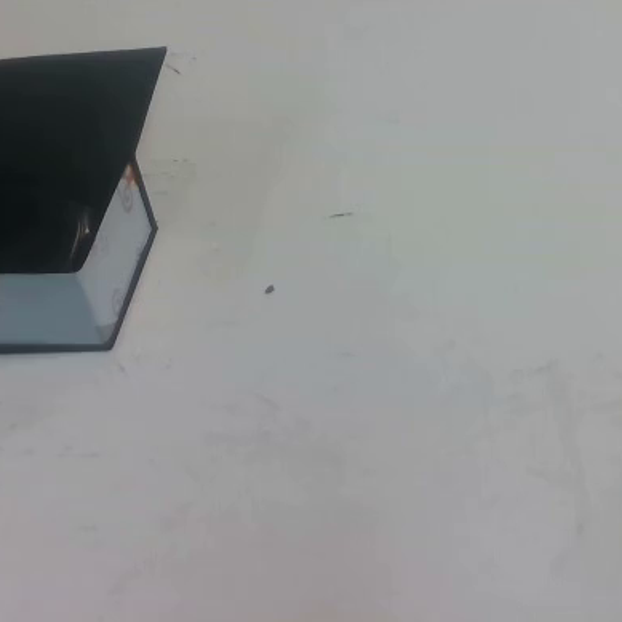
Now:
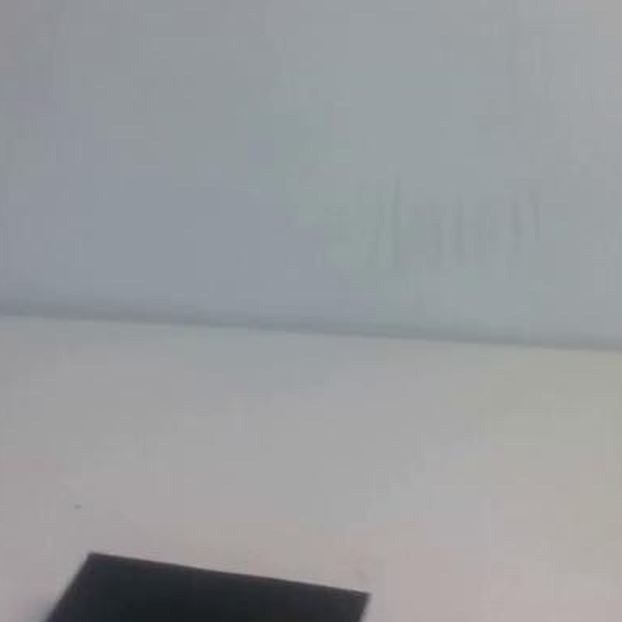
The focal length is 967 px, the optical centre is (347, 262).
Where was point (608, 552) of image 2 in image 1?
[446, 12]
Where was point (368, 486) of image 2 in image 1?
[159, 3]
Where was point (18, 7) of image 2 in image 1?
out of view
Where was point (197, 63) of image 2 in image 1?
out of view
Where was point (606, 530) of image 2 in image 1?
out of view
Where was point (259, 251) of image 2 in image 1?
out of view
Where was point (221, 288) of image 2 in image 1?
out of view
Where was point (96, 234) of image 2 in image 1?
out of view
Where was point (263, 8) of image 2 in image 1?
out of view
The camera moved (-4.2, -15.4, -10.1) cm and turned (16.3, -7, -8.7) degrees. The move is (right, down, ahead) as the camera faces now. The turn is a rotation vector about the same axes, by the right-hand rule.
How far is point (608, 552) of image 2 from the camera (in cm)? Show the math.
Same point in image 1: (446, 12)
Lens distortion: small
Corrected for the turn = (446, 12) rotated by (-16.3, 7, 8.7) degrees = (579, 316)
Shift in y = 316 − 552 = -236 px
Pixels from centre = 316 − 262 = 54 px
Depth = (focal length × move down − pixels from centre × move ahead) ÷ shift = (967 × (-15.4) − 54 × (-10.1)) ÷ (-236) = (-14891.8 − (-545.4)) ÷ (-236) = -14346.4 ÷ (-236) = 60.8 cm
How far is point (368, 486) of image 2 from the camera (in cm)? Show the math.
Same point in image 1: (159, 3)
Lens distortion: small
Corrected for the turn = (159, 3) rotated by (-16.3, 7, 8.7) degrees = (303, 270)
Shift in y = 270 − 486 = -216 px
Pixels from centre = 270 − 262 = 8 px
Depth = (focal length × move down − pixels from centre × move ahead) ÷ shift = (967 × (-15.4) − 8 × (-10.1)) ÷ (-216) = (-14891.8 − (-80.8)) ÷ (-216) = -14811 ÷ (-216) = 68.6 cm
